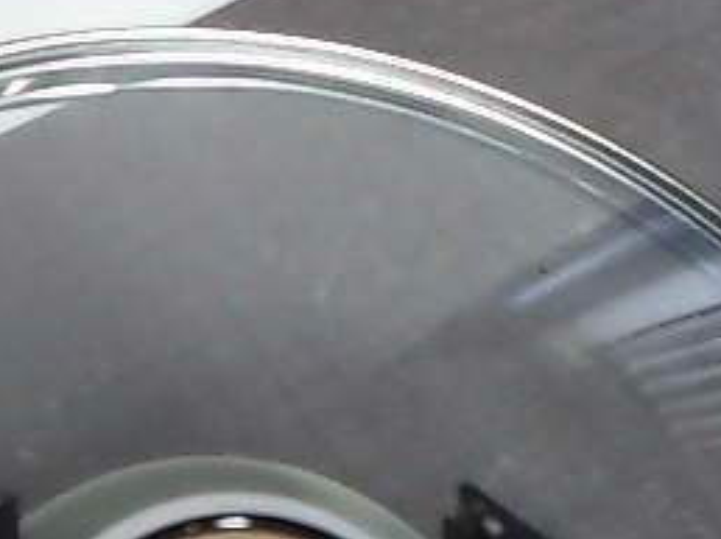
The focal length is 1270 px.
z offset the spot at (585, 51) from the spot at (387, 492): 0.197 metres
line length the spot at (493, 124) to the spot at (669, 68): 0.641 metres
depth to the spot at (18, 65): 0.166 metres
distance from the spot at (213, 356) to the spot at (585, 51): 0.328 metres
the spot at (213, 356) depth: 0.628 metres
Euclidean the spot at (18, 65)–the spot at (387, 492): 0.465 metres
farther item, the spot at (493, 124) vs the spot at (241, 356): The spot at (241, 356)
